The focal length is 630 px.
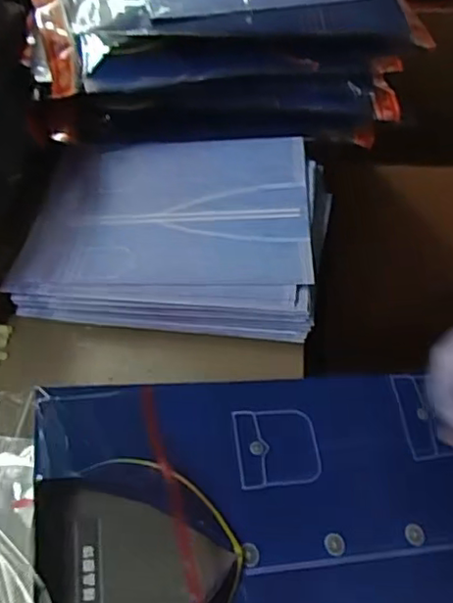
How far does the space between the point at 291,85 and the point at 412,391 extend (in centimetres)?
37.7

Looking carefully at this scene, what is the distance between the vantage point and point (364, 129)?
2.412ft

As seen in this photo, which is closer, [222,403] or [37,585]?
[37,585]

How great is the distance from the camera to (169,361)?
594mm

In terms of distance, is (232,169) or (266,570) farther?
(232,169)

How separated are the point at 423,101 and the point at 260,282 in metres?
0.70

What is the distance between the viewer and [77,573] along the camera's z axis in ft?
1.44

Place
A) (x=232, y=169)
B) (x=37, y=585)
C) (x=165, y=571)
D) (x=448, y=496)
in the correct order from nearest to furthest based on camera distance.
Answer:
(x=37, y=585)
(x=165, y=571)
(x=448, y=496)
(x=232, y=169)

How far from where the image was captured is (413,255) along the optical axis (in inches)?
44.57

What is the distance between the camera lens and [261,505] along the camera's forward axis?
493mm

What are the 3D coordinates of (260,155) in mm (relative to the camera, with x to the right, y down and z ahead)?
(38, -165, 698)

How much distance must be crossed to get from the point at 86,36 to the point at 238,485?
0.50m

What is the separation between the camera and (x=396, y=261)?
1140mm

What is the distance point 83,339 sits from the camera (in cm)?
61.4

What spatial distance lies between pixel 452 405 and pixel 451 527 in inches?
4.44

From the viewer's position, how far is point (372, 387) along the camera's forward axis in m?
0.57

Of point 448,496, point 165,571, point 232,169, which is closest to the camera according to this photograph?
point 165,571

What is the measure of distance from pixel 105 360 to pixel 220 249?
0.16 metres

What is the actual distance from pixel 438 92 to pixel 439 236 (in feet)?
0.86

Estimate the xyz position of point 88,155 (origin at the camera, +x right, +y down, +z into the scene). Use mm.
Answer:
(-162, -173, 735)

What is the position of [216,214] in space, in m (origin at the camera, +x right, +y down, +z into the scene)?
(-0.011, -0.094, 0.674)

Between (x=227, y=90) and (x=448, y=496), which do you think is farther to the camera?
(x=227, y=90)

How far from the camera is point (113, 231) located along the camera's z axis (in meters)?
0.68
